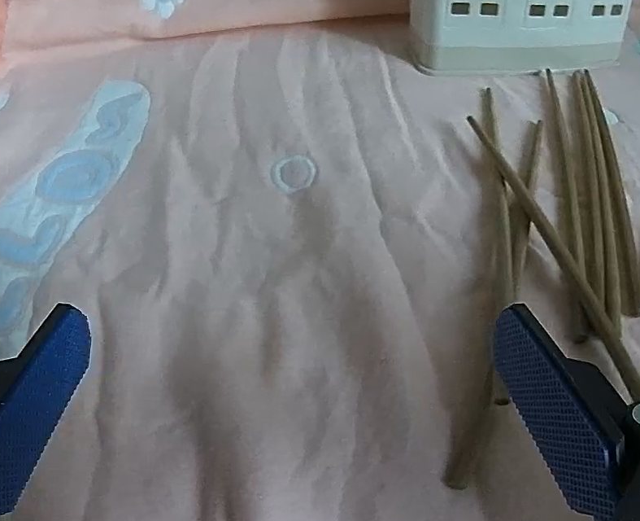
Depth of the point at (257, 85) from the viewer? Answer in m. 0.346 metres
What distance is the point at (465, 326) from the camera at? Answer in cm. 21.1 centimetres
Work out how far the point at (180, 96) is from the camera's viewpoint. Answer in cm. 34.4 centimetres
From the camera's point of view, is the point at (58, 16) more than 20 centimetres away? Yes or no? yes
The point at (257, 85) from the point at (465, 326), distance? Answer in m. 0.233 metres
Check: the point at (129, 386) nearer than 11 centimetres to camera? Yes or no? no
